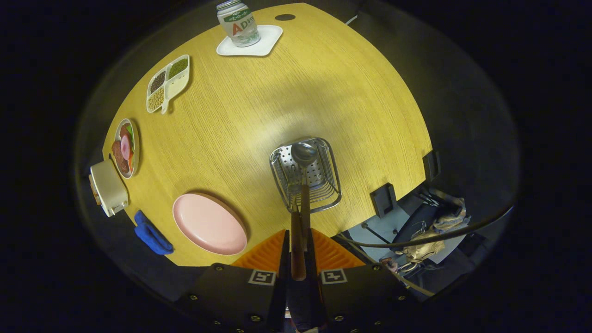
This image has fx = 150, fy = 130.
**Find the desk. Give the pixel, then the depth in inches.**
<277, 106>, 10 inches

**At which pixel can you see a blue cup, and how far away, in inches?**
blue cup not found

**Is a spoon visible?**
yes

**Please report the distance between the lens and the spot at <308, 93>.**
10 inches

